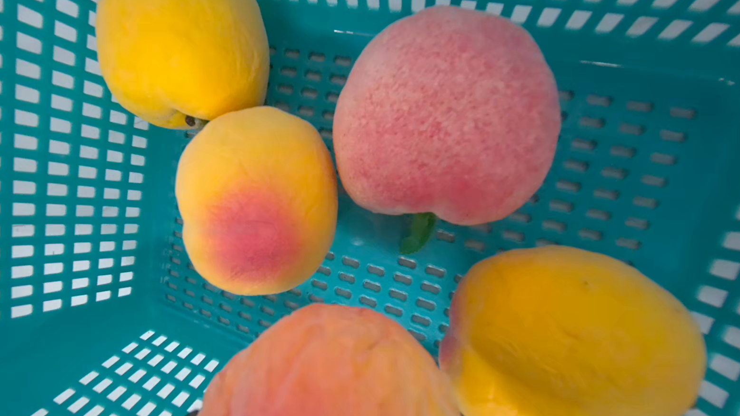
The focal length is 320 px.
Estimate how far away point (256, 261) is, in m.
0.127
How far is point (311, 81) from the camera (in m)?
0.180
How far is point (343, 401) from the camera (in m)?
0.066
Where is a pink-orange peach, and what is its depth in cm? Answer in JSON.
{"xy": [447, 112], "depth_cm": 9.8}
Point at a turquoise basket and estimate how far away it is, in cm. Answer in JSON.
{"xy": [75, 334], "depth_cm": 19.9}
